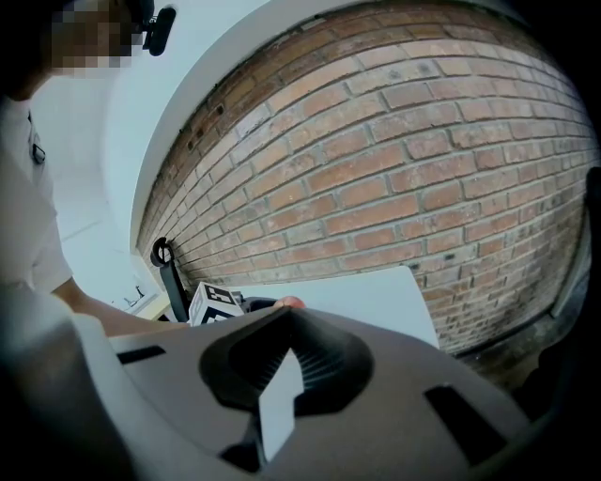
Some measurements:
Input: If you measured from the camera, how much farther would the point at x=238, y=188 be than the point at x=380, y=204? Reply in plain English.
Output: Approximately 11.2cm.
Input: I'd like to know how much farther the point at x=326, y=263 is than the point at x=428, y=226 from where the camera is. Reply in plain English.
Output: The point at x=326, y=263 sits 14.0cm further back.
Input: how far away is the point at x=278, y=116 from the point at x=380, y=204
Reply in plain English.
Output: 32.4cm
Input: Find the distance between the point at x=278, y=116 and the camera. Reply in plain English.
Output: 28.3cm or so.
